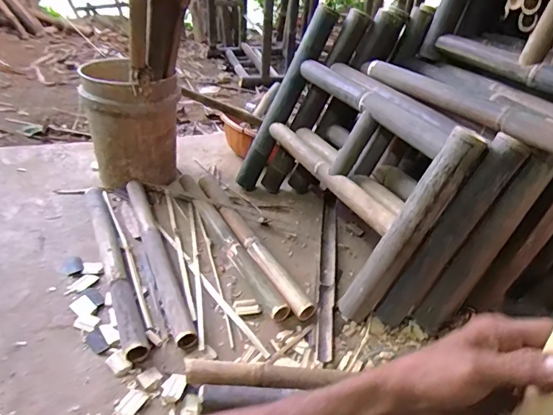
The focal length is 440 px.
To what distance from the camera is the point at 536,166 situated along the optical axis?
0.878 meters

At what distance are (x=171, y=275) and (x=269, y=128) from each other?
540 mm

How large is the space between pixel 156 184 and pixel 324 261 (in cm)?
60.5

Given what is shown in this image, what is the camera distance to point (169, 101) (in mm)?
1293

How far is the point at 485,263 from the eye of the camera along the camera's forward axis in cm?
101.0

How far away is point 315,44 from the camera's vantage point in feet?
4.242

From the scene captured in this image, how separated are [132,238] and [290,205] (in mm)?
498

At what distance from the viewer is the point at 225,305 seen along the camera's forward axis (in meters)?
1.055

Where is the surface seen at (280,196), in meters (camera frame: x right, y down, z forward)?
(0.013, -0.037, 1.445)

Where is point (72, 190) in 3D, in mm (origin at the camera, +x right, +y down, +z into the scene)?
(-630, -51, 1349)

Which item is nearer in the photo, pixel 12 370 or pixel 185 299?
pixel 12 370

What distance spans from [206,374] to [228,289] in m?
0.272

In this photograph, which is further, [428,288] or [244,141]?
[244,141]

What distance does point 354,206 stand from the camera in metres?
1.075

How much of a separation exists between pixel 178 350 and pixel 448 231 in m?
0.639

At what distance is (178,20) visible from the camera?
118.3 centimetres

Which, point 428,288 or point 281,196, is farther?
point 281,196

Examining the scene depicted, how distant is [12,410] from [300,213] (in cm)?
87.4

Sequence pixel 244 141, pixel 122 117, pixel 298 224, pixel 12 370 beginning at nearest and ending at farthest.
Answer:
pixel 12 370 → pixel 122 117 → pixel 298 224 → pixel 244 141

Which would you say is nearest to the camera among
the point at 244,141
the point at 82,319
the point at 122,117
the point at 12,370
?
the point at 12,370

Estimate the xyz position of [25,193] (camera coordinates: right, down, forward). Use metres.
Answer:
(-0.766, -0.043, 1.331)

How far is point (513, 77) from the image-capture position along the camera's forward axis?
44.91 inches

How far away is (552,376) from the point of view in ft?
0.986
